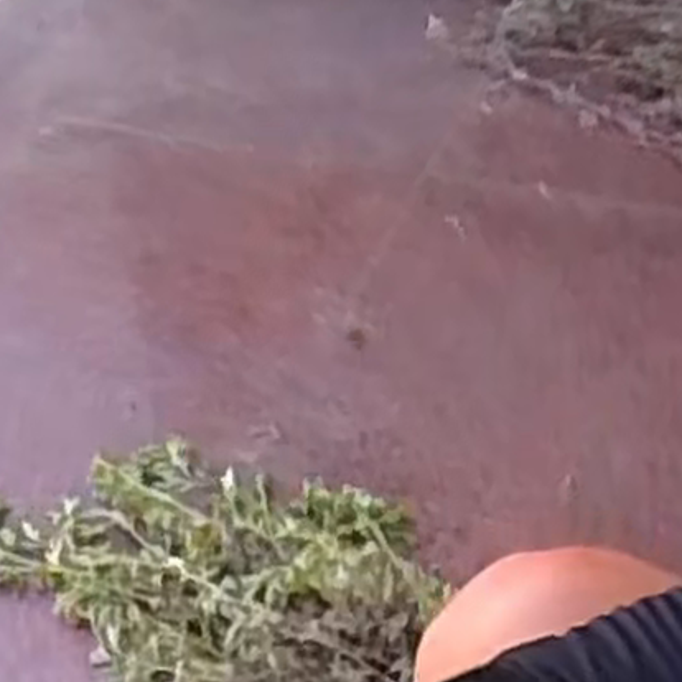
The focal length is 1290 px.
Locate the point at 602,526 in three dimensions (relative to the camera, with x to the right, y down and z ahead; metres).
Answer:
(0.235, 0.168, 1.180)

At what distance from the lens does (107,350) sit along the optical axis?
4.551ft

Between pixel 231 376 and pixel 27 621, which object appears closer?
pixel 27 621

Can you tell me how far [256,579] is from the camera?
3.408ft

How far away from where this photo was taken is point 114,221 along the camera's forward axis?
1.58 metres

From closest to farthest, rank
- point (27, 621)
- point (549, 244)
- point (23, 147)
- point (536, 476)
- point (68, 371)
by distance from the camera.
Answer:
point (27, 621)
point (536, 476)
point (68, 371)
point (549, 244)
point (23, 147)

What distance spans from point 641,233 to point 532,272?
0.15 metres

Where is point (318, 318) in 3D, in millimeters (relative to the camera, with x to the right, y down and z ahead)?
(-24, -24, 1405)

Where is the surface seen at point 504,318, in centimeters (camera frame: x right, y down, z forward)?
(17.3, -2.3, 139.0)

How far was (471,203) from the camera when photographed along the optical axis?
1571 mm

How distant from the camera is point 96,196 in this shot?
5.350 ft

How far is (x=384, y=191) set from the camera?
1.58m

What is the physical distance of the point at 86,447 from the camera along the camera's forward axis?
4.219 ft

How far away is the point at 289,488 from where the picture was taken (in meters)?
1.24

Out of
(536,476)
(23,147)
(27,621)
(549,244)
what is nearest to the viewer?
(27,621)

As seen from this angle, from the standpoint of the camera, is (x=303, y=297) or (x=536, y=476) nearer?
(x=536, y=476)

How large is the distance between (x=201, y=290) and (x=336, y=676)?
0.64 m

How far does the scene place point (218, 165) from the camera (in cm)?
171.7

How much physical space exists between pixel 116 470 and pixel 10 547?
0.389 feet

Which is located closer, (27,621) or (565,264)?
(27,621)

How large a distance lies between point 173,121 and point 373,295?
55.8 centimetres

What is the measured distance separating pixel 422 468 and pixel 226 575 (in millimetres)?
237

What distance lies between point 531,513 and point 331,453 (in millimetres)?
190
